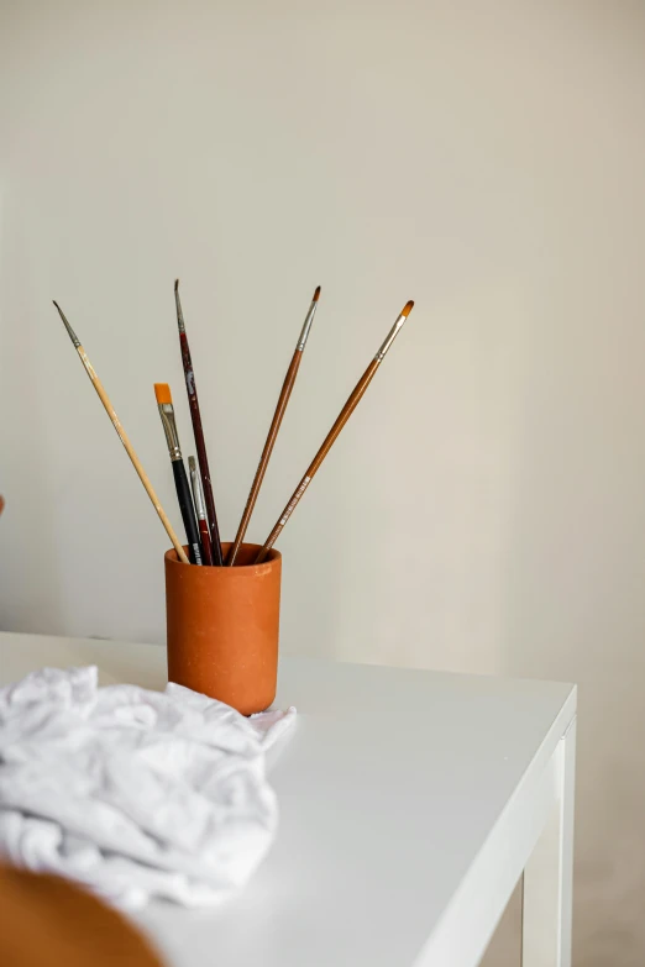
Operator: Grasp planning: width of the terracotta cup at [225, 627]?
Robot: 6.7 centimeters.
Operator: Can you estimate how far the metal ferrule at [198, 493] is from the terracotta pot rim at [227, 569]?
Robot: 7.5 centimeters.
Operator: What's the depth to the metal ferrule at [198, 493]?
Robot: 90.1 centimeters.
